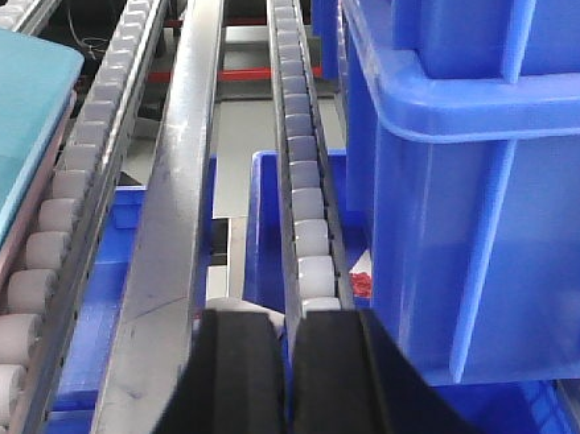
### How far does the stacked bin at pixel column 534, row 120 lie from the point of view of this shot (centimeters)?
around 22.3 centimeters

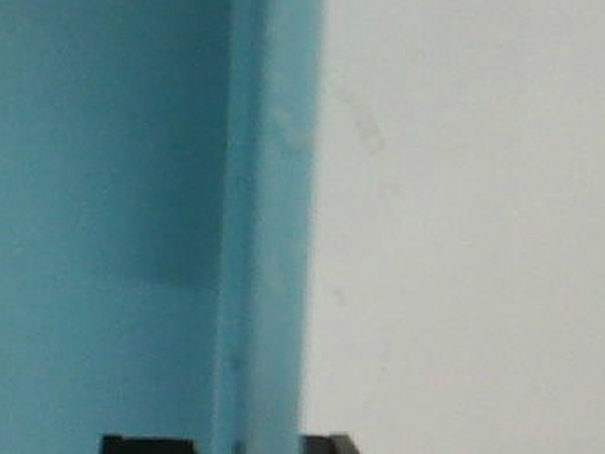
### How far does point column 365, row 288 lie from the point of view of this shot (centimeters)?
around 21.5 centimeters

